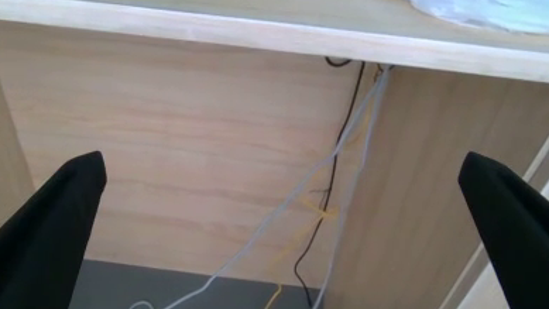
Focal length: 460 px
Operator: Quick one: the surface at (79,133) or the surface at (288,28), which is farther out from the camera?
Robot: surface at (79,133)
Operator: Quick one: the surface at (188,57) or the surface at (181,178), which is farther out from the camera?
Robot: surface at (181,178)
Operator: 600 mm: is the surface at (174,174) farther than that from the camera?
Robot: yes
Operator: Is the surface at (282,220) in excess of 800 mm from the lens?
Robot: yes
